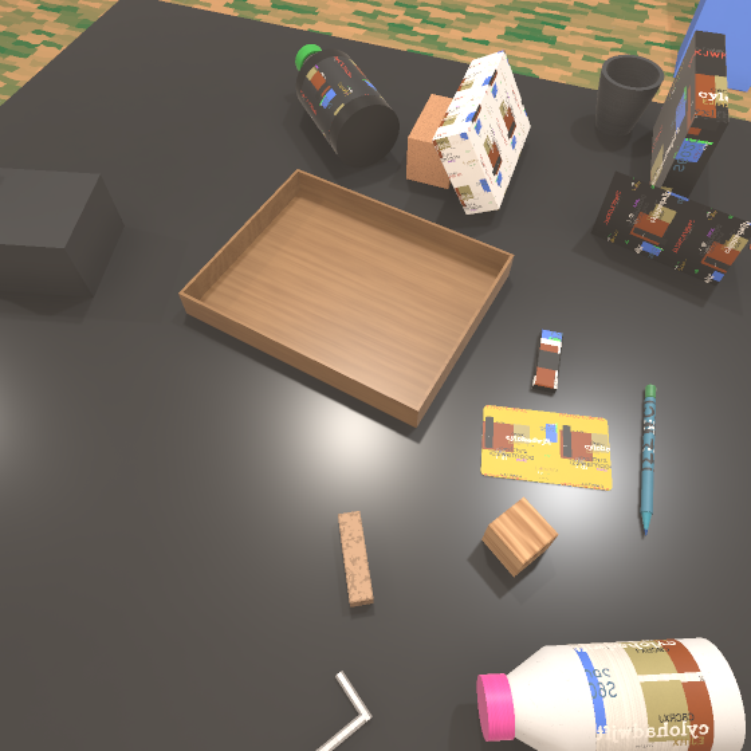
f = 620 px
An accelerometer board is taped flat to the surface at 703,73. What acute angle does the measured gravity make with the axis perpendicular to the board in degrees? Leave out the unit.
1
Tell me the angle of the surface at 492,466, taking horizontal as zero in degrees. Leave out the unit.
0
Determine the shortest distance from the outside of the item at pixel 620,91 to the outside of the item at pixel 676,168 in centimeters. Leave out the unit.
1.0
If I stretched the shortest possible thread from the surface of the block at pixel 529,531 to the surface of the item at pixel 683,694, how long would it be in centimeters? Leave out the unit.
4.3
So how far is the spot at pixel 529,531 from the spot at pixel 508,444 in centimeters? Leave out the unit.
7.6
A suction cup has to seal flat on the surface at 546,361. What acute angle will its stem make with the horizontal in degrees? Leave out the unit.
90
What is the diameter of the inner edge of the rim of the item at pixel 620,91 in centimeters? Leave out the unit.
4.7
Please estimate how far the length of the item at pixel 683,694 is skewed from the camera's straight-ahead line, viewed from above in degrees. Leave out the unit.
87
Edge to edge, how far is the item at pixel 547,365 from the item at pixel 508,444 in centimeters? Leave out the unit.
1.6
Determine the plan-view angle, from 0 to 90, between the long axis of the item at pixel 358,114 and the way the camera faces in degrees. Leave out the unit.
26
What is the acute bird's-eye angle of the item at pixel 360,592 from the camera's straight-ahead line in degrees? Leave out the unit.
9
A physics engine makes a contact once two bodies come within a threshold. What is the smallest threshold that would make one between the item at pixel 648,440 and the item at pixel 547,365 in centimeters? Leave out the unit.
6.2
